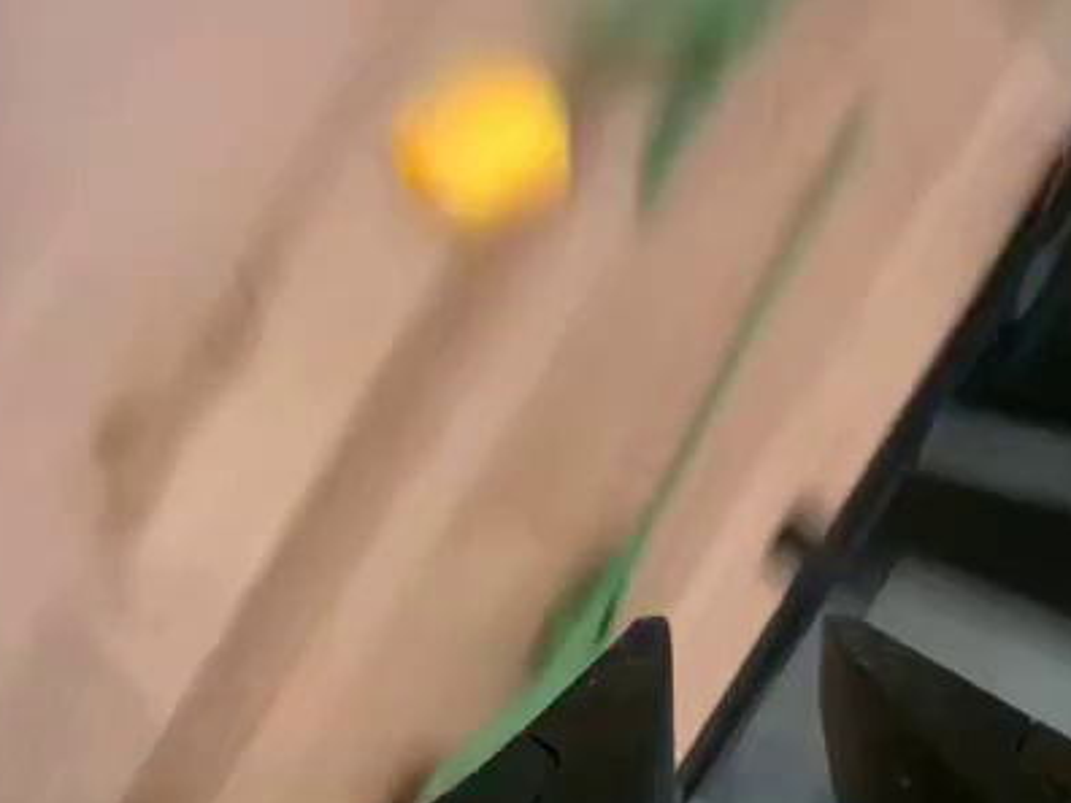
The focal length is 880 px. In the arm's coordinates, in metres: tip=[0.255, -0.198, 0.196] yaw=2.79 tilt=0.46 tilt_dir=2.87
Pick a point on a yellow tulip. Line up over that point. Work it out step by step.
Yellow tulip: at (485, 141)
Spot straight below the gripper: (415, 377)
Gap right in the picture ≈ 0.018 m
Gap up in the picture ≈ 0.070 m
Picture right, in the arm's axes = (cos(yaw), sin(yaw)) = (cos(2.79), sin(2.79)) = (-0.939, 0.344)
Picture up, in the arm's axes = (-sin(yaw), cos(yaw)) = (-0.344, -0.939)
Move = gap right × picture right + gap up × picture up = 0.018 × (-0.939, 0.344) + 0.070 × (-0.344, -0.939) = (-0.041, -0.060) m
Goal = tip + move = (0.255, -0.198) + (-0.041, -0.060) = (0.214, -0.258) m
Length of the move = √((-0.041)² + (-0.060)²) = 0.073 m
Lined up to begin with (within 0.02 m)? 0.073 ≥ 0.02, so no
